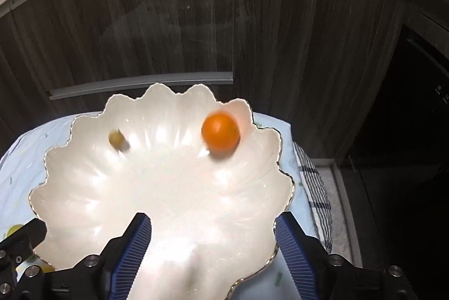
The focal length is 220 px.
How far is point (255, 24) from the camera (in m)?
0.42
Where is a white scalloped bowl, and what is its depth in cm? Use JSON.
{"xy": [212, 211], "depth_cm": 24.6}
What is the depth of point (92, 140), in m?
0.28
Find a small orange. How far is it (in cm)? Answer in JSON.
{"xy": [220, 133], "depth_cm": 25.2}
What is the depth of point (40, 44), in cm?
42.1
